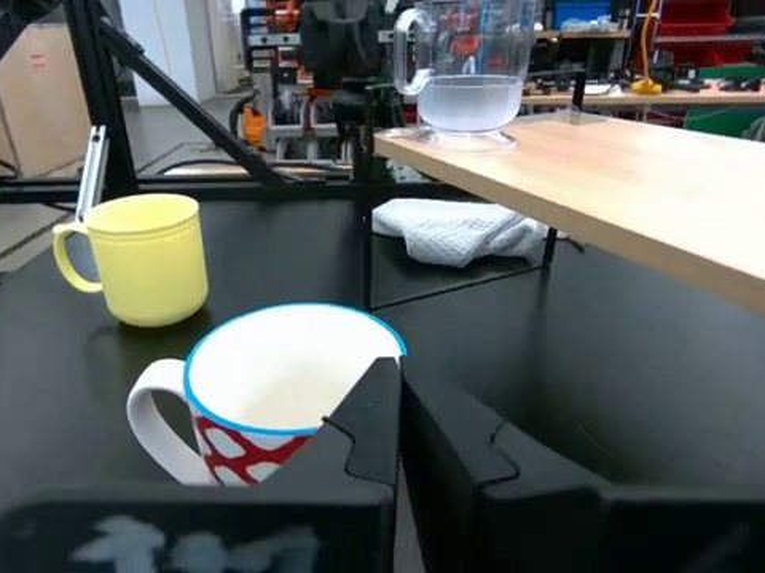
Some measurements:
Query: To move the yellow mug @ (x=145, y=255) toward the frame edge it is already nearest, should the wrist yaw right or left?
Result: right
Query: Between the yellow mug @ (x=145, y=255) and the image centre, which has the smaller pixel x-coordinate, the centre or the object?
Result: the object
